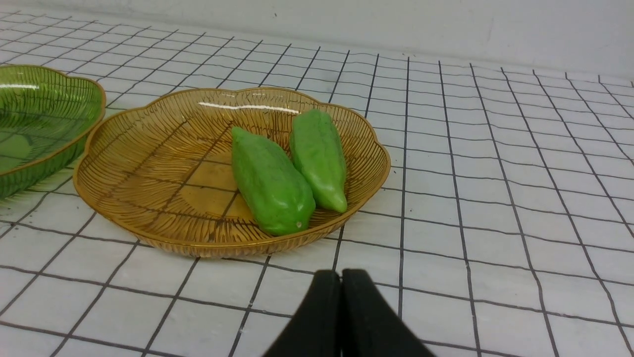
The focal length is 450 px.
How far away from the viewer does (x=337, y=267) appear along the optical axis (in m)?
0.322

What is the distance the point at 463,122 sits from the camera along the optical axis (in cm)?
53.5

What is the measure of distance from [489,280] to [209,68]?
1.548 feet

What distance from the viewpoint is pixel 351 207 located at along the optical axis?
13.82 inches

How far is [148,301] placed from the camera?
285 mm

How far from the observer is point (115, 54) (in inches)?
25.19

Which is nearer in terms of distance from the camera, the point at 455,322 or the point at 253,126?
the point at 455,322

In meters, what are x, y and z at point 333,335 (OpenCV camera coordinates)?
(0.001, 0.028, 0.085)

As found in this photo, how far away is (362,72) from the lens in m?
0.660

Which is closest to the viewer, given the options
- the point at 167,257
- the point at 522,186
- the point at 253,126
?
the point at 167,257

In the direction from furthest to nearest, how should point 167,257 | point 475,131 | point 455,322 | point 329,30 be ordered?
point 329,30, point 475,131, point 167,257, point 455,322

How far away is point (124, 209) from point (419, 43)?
21.54 inches

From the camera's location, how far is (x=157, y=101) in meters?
0.441

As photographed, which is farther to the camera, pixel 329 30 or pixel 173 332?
pixel 329 30

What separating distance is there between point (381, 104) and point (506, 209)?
230 mm

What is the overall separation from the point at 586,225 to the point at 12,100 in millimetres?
575

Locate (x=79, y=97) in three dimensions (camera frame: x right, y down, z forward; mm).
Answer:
(-259, -93, 473)

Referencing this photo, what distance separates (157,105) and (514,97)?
0.454 m

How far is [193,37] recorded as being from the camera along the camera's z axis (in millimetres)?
725

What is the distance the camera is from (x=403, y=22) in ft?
2.333

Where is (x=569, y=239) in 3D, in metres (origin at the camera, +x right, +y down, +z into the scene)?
(0.197, 0.043, 0.367)

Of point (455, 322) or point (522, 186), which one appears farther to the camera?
point (522, 186)

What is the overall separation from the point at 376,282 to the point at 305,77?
39.5 cm
